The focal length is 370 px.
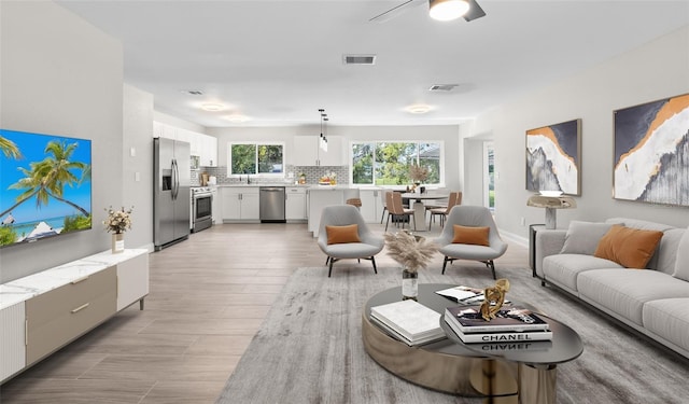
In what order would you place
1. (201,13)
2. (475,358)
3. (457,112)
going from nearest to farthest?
(475,358) → (201,13) → (457,112)

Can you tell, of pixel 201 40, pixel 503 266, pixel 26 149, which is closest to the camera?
pixel 26 149

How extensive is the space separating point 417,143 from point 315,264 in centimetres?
599

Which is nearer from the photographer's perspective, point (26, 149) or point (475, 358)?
point (475, 358)

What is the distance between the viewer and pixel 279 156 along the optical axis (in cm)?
1021

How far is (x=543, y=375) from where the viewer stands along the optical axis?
66.7 inches

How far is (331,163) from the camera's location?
9.70m

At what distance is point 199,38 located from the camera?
3.68 meters

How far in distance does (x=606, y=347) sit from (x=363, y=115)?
6.57 m

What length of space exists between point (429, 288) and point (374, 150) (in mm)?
7417

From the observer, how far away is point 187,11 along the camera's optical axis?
10.2ft

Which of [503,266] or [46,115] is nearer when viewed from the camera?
[46,115]

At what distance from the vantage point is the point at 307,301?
360 cm

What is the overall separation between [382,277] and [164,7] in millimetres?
3474

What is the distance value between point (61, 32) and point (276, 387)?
10.4ft

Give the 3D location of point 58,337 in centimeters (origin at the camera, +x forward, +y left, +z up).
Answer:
(233, 181, -86)

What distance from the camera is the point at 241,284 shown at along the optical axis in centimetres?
415

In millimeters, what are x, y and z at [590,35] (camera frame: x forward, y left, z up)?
(3598, -2395, 1625)

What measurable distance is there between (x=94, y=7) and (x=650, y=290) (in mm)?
4754

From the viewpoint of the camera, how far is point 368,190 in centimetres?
973

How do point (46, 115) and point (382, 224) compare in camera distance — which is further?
point (382, 224)

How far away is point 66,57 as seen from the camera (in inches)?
118

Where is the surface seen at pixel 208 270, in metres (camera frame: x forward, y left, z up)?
(4.78, 1.76, -0.89)
